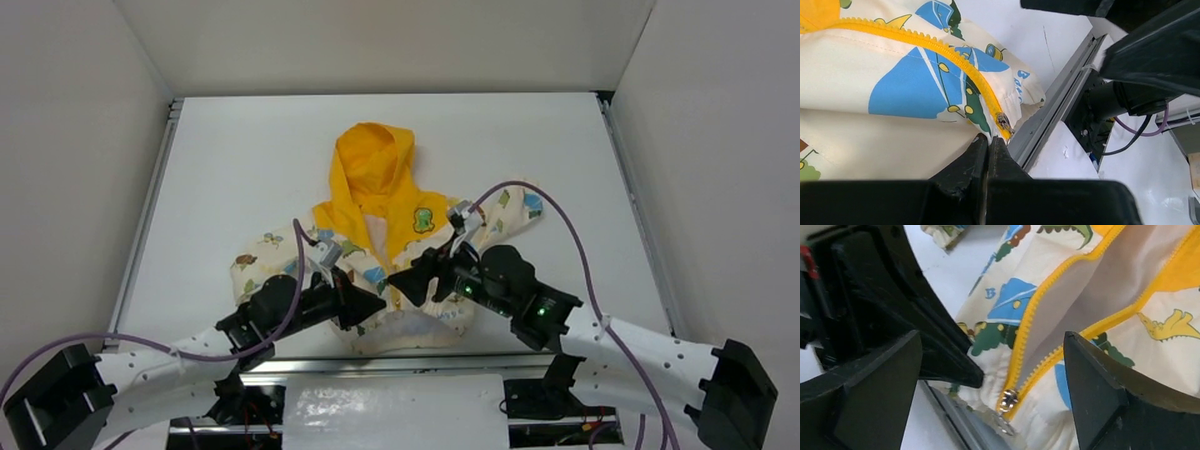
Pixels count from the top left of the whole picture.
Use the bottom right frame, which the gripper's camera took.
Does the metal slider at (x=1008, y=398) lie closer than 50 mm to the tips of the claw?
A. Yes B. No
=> B
